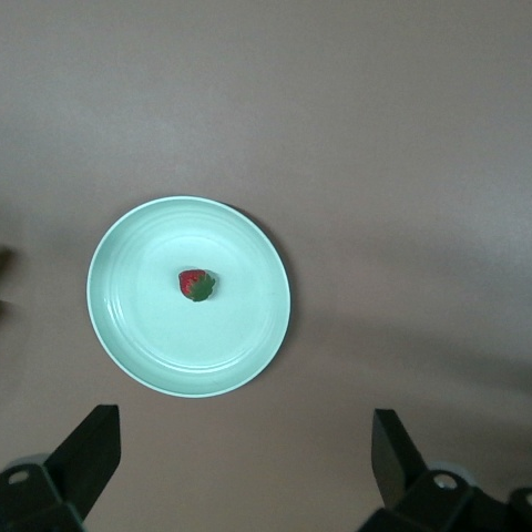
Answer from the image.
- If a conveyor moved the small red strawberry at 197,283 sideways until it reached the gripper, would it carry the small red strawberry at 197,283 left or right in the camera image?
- Right.
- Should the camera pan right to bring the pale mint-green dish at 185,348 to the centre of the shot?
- No.
